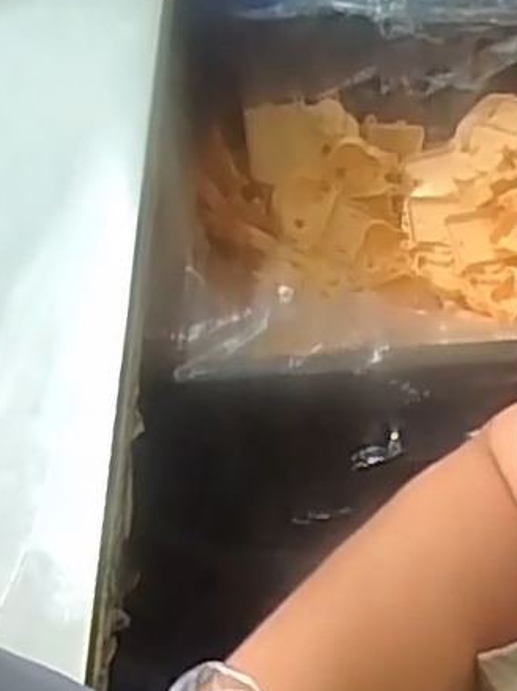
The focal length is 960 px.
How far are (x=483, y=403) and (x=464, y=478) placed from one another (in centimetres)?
22.3

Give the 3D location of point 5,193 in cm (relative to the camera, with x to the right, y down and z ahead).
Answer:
(-14.1, -8.4, 55.3)

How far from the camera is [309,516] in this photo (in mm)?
619

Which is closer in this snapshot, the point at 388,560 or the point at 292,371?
the point at 388,560

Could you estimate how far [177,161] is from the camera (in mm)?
785

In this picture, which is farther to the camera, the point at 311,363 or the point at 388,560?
the point at 311,363

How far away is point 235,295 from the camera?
80.3cm

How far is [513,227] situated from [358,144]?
16.1cm

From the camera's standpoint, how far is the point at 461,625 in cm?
29.3

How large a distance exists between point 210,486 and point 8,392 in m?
0.191

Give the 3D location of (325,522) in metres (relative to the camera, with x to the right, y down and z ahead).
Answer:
(0.044, 0.118, 0.626)

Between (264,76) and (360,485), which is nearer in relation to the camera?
(360,485)

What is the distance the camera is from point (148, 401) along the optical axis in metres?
0.540

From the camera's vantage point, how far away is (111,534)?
16.05 inches

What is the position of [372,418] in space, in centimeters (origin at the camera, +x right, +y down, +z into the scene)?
(6.7, 4.3, 55.6)

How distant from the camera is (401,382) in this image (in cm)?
53.8

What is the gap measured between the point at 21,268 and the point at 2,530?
15.8 cm

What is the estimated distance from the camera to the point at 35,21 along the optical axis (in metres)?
0.680

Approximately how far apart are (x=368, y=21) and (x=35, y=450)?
513 mm

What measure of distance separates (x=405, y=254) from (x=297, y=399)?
30.8cm

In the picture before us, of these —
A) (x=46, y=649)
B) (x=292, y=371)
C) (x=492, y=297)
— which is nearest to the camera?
(x=46, y=649)

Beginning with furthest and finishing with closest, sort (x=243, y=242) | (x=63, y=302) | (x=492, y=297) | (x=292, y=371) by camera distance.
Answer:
(x=243, y=242) → (x=492, y=297) → (x=292, y=371) → (x=63, y=302)

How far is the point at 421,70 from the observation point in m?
0.832
